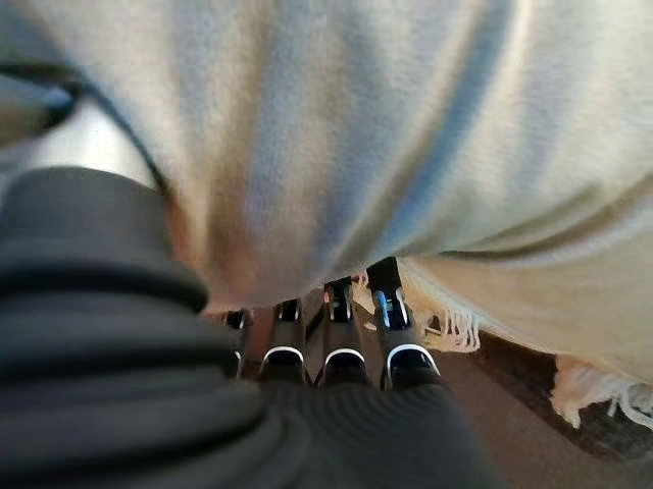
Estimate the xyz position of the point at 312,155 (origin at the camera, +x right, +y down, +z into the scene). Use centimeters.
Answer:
(0.3, -2.2, 7.1)

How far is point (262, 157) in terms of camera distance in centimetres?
7.3

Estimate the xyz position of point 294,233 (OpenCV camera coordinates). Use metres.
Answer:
(-0.002, -0.004, 0.078)

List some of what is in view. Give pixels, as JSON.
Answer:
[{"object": "cushion", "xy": [357, 131]}]

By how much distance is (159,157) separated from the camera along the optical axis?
6.6cm

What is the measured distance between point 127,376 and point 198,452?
0.057 feet

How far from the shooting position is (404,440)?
69mm

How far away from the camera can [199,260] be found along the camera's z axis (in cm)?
8.2

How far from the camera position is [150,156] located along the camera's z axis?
0.066 meters

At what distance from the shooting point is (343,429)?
0.229 ft

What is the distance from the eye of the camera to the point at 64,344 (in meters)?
0.045

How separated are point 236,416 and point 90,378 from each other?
26 mm

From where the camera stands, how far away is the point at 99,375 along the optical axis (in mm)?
47
